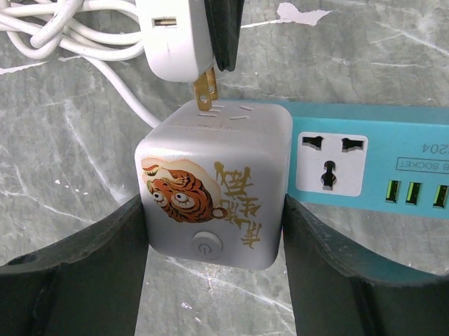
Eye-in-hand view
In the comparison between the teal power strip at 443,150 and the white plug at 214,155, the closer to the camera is the white plug.
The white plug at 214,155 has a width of 6 cm.
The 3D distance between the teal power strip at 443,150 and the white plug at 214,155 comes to 11 cm.
